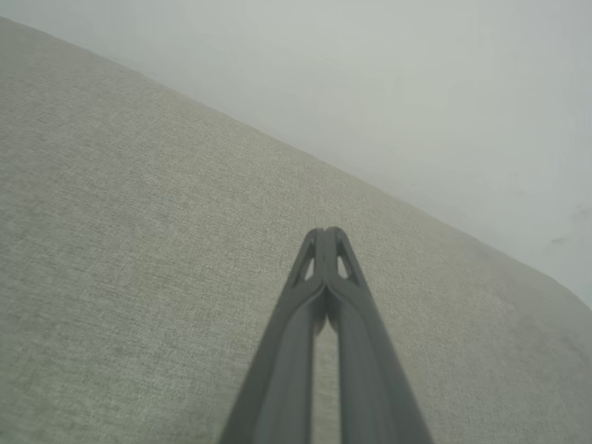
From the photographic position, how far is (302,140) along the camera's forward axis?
635 millimetres

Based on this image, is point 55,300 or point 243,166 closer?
point 55,300

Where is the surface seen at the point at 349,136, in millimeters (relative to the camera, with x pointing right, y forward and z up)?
(107, 620, 171)

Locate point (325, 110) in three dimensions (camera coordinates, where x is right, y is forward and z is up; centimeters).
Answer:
(5.7, 59.3, 21.3)

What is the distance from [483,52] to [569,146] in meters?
0.296

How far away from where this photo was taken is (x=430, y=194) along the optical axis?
0.683m

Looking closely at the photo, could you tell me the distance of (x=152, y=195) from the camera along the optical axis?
25.0cm

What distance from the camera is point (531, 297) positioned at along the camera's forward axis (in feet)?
1.355

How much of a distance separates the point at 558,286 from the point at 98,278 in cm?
66.3

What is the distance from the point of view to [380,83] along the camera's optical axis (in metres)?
0.553

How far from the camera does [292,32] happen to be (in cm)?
52.1

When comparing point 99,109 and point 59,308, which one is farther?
point 99,109

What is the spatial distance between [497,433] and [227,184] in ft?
0.988

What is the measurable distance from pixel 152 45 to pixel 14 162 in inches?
17.21

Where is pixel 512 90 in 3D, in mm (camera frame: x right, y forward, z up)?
(402, 529, 246)

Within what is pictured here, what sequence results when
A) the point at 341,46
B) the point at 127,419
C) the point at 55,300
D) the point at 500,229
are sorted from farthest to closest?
the point at 500,229 → the point at 341,46 → the point at 55,300 → the point at 127,419

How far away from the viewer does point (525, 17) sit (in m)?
0.458

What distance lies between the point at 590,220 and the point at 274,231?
2.795 ft

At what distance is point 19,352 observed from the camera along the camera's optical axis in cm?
15.5

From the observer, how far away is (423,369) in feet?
0.780

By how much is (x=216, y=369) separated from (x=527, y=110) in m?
0.679

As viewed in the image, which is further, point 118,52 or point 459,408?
point 118,52

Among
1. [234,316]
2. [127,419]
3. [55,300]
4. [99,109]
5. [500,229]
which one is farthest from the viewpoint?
[500,229]
